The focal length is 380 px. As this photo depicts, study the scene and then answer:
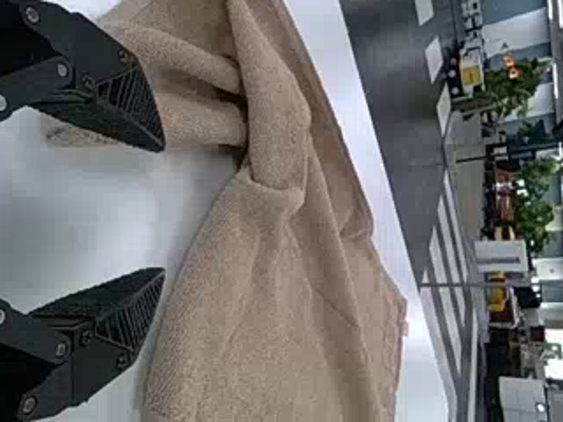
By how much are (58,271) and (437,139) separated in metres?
6.32

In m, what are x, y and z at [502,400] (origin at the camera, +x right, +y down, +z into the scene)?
(4.316, 3.700, 7.175)

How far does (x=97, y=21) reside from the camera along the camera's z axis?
224mm

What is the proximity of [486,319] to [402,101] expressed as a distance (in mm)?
6043

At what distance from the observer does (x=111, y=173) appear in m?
0.22

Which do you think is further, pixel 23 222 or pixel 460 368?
pixel 460 368

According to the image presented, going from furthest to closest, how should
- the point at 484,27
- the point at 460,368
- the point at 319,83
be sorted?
the point at 484,27
the point at 460,368
the point at 319,83

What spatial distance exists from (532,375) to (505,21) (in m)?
9.64

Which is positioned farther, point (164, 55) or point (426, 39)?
point (426, 39)

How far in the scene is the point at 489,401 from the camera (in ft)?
24.22

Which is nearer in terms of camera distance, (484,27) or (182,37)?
(182,37)

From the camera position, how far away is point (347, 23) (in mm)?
2965

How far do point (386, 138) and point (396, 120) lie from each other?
53.9cm

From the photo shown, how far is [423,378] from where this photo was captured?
0.71m

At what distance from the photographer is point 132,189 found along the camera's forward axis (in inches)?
9.13

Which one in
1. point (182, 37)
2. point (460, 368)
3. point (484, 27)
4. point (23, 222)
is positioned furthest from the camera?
point (484, 27)

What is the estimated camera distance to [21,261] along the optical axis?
7.04 inches

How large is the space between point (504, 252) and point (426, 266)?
3.74 metres

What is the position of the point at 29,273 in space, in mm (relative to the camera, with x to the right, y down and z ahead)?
(-116, 29, 181)

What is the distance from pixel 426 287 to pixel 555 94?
32.009 feet

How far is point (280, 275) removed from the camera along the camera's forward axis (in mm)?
328

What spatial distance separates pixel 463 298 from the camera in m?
6.27

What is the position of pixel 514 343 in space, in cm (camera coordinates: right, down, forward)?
(539.0, 307.4, 847.8)
